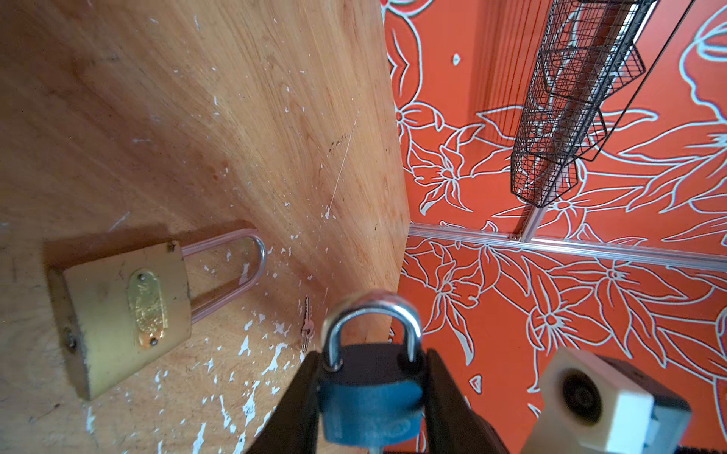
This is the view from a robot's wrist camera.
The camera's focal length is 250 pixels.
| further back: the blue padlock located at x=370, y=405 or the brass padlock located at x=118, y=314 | The brass padlock |
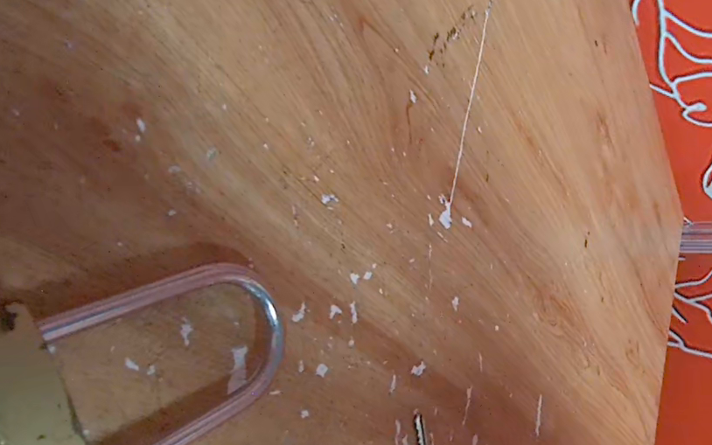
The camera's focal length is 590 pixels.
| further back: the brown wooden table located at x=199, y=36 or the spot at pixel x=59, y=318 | The brown wooden table located at x=199, y=36 |
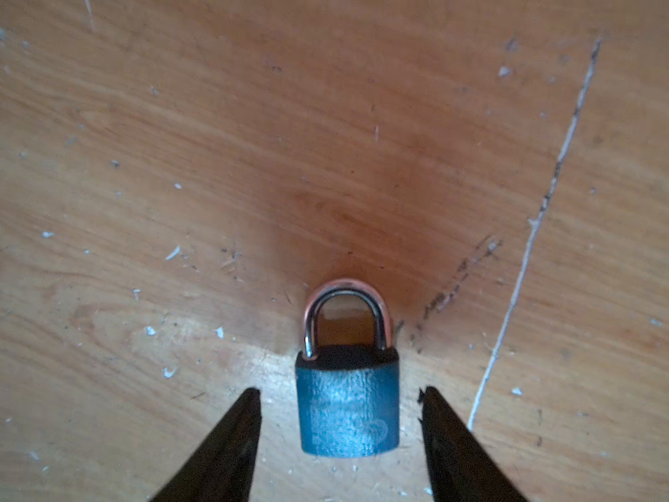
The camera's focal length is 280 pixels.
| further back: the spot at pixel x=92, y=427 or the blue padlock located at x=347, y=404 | The spot at pixel x=92, y=427 |
